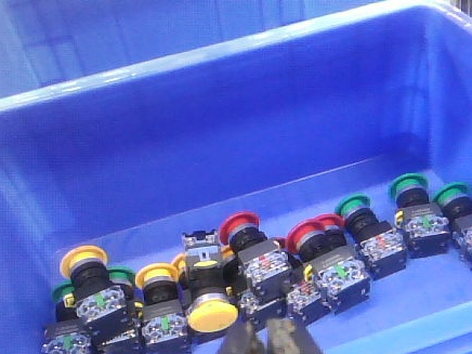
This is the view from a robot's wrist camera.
the blue bin at (277, 123) depth value: 20 inches
